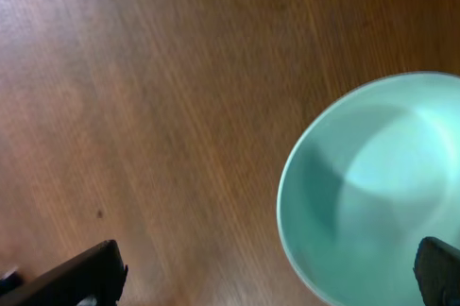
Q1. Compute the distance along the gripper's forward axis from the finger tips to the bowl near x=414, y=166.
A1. Approximately 8.8 centimeters.

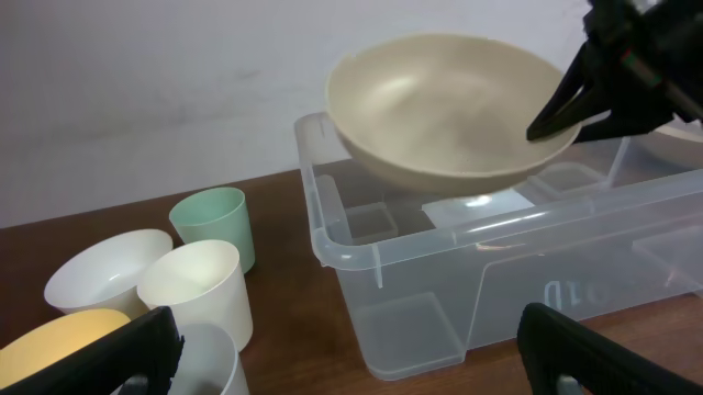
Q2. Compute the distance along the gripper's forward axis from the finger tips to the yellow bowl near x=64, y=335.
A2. Approximately 14.6 centimeters.

